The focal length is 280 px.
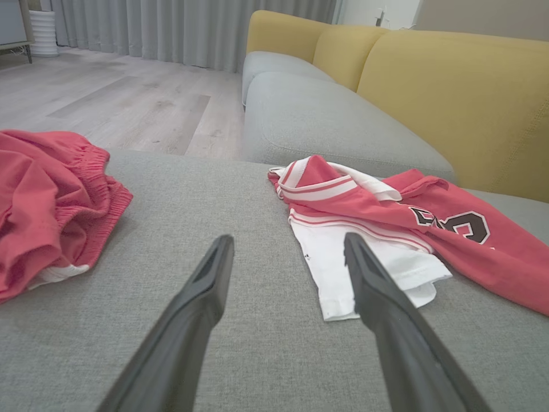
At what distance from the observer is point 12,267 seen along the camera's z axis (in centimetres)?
17.8

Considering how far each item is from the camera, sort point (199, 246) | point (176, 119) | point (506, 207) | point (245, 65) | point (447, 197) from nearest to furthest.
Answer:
point (199, 246)
point (447, 197)
point (506, 207)
point (176, 119)
point (245, 65)

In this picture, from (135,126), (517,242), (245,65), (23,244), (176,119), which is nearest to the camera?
(23,244)

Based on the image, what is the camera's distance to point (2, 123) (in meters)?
1.272

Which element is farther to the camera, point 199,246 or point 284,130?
point 284,130

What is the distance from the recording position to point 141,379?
0.180 ft

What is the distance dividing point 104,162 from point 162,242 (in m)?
0.093

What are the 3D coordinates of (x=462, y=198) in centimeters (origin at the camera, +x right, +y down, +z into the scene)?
(23.7, -1.0, 33.9)

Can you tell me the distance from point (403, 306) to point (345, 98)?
119.7 centimetres

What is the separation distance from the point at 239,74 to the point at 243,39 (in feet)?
1.232

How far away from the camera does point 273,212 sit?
1.050ft

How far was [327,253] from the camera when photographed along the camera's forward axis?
0.261 metres

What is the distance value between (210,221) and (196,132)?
1.378 metres

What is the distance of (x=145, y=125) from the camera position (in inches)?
60.36

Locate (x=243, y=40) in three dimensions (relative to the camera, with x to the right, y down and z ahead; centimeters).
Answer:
(-35.9, -192.4, 331.3)

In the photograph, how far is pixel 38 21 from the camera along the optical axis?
2401 mm

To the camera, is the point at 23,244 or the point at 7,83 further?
the point at 7,83

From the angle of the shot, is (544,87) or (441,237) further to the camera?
(544,87)

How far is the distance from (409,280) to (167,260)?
0.690 feet

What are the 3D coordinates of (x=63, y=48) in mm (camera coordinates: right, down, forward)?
(-2291, -1717, 3093)

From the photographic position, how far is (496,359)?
0.657 feet

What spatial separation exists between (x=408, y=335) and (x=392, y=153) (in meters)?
0.714

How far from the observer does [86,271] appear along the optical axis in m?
0.218
